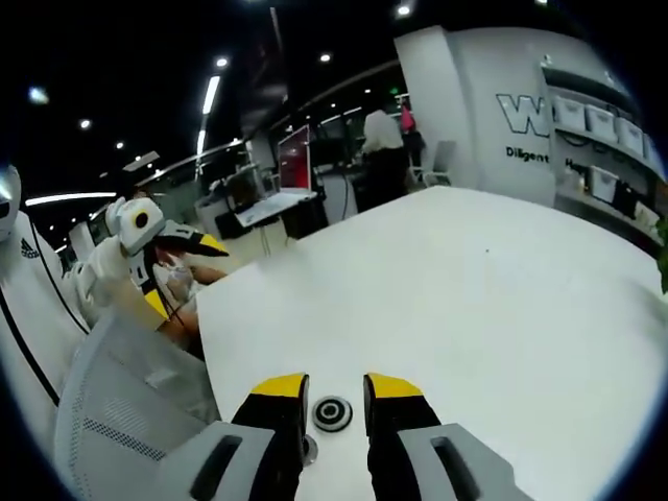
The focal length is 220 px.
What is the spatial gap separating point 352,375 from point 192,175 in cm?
537.4

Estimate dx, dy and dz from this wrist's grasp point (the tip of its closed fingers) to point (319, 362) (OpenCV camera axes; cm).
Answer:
(-2.7, 7.0, 15.2)

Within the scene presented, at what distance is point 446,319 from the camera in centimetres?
29.3

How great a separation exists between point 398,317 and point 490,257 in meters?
0.271

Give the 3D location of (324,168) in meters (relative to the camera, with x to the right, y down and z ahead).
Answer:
(-0.167, -1.239, 2.642)

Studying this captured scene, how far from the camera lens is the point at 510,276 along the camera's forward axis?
1.087ft

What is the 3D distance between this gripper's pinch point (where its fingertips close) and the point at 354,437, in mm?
130

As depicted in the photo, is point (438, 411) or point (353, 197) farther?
point (353, 197)

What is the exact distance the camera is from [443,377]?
8.51 inches

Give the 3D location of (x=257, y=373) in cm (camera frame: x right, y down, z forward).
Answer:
(-11.4, 15.4, 27.3)

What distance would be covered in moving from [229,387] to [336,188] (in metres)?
2.145

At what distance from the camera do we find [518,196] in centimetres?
84.5

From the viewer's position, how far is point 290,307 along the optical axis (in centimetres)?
39.5

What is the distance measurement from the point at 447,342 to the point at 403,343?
0.061 metres

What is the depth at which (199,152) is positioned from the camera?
12.524 feet

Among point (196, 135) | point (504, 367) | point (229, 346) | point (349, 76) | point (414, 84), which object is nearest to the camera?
point (504, 367)

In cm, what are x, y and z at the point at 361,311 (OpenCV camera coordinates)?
(4.0, 7.6, 35.1)

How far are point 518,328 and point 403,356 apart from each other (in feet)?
0.606

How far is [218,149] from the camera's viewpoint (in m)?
3.996

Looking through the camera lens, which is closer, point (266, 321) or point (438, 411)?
point (438, 411)

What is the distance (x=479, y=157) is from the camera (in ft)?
5.658

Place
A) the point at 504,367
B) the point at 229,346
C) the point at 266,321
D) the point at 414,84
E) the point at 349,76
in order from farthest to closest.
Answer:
the point at 349,76 → the point at 414,84 → the point at 266,321 → the point at 229,346 → the point at 504,367

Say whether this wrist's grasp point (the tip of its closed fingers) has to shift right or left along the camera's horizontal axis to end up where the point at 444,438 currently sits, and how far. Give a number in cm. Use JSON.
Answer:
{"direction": "right", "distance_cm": 2.9}

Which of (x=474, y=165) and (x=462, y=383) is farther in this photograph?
(x=474, y=165)

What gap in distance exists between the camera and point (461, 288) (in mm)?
342

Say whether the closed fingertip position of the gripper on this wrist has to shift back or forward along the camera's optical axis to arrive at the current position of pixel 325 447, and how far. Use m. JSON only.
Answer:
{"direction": "forward", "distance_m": 0.046}

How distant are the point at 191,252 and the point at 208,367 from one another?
18.8cm
